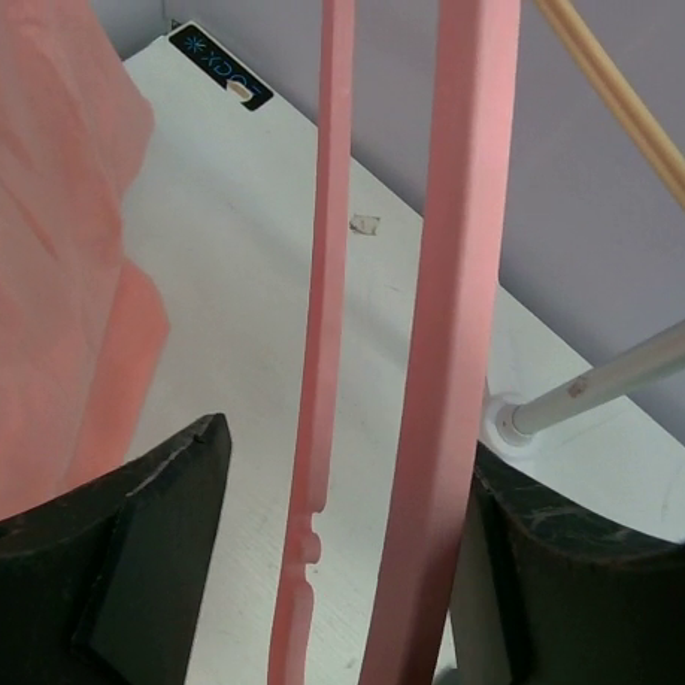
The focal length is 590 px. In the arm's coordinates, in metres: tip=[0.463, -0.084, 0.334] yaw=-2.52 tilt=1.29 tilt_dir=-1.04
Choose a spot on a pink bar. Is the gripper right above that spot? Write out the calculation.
Pink bar: pixel (476, 48)
Going straight down, the gripper lands at: (327, 429)
Offset right in the image ≈ -0.005 m, after correcting for the viewing angle (in raw pixels, the point is right of the landing spot)
Offset up in the image ≈ 0.029 m
Image right, in the arm's axes = (cos(yaw), sin(yaw)) = (cos(-2.52), sin(-2.52)) = (-0.813, -0.582)
Image up, in the arm's axes = (-sin(yaw), cos(yaw)) = (0.582, -0.813)
Move = offset right × image right + offset up × image up = -0.005 × (-0.813, -0.582) + 0.029 × (0.582, -0.813) = (0.021, -0.021) m
New position = tip + move = (0.463, -0.084) + (0.021, -0.021) = (0.484, -0.105) m
Distance to move = √(0.021² + (-0.021)²) = 0.030 m
Lined up (within 0.02 m)? 0.030 ≥ 0.02, so no
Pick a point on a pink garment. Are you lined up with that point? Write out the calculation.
Pink garment: pixel (23, 327)
Going straight down, the gripper lands at: (327, 429)
Offset right in the image ≈ -0.109 m
Offset up in the image ≈ 0.074 m
Image right, in the arm's axes = (cos(yaw), sin(yaw)) = (cos(-2.52), sin(-2.52)) = (-0.813, -0.582)
Image up, in the arm's axes = (-sin(yaw), cos(yaw)) = (0.582, -0.813)
Move = offset right × image right + offset up × image up = -0.109 × (-0.813, -0.582) + 0.074 × (0.582, -0.813) = (0.132, 0.003) m
New position = tip + move = (0.463, -0.084) + (0.132, 0.003) = (0.595, -0.081) m
Distance to move = √(0.132² + 0.003²) = 0.132 m
Lined up (within 0.02 m)? 0.132 ≥ 0.02, so no
